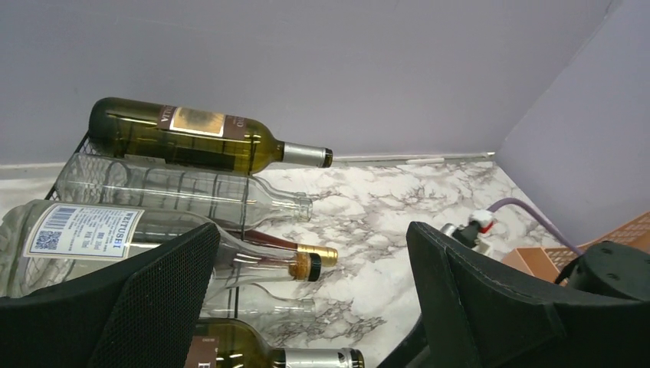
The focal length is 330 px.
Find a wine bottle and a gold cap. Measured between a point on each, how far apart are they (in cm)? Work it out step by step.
Wine bottle: pixel (197, 138), depth ≈ 39.6 cm
Gold cap: pixel (328, 253), depth ≈ 48.2 cm
Offset in the image plane ≈ 22.0 cm
Depth offset = 48.2 − 39.6 = 8.6 cm
Total distance = √(offset in the image plane² + depth offset²) = √(22.0² + 8.6²) = 23.6 cm
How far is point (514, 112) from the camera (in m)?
0.85
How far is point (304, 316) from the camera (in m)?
0.46
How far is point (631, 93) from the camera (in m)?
0.68
